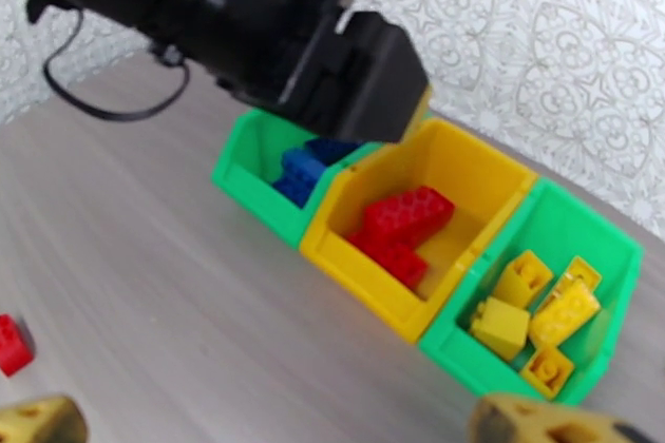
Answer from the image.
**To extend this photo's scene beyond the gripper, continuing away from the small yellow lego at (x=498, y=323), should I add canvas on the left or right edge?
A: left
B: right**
A

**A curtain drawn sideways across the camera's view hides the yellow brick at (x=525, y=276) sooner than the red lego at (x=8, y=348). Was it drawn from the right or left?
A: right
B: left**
A

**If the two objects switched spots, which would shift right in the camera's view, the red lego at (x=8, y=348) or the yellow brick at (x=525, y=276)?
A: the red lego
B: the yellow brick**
A

